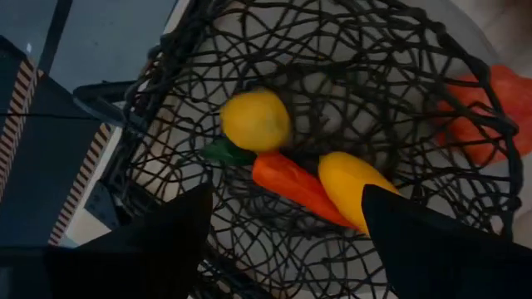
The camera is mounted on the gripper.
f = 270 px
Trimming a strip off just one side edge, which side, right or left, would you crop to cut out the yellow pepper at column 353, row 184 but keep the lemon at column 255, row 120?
Right
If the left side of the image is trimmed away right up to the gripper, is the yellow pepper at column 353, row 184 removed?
No
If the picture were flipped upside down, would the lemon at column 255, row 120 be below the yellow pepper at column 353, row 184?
Yes
